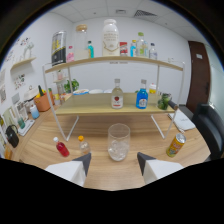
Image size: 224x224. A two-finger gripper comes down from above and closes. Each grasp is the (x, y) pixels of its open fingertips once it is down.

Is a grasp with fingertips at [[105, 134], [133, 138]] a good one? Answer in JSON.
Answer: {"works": true}

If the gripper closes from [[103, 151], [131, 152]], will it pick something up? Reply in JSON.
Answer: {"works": false, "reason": "misses"}

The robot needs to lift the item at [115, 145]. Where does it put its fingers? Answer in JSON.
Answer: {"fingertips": [[105, 136], [132, 137]]}

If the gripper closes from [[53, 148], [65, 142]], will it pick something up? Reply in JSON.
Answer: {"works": true}

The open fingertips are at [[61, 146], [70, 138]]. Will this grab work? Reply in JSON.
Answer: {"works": false, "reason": "slips"}

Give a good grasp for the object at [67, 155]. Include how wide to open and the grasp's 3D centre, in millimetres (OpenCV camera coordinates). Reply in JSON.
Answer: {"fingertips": [[54, 147], [64, 142]], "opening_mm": 46, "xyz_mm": [-195, 119, 264]}

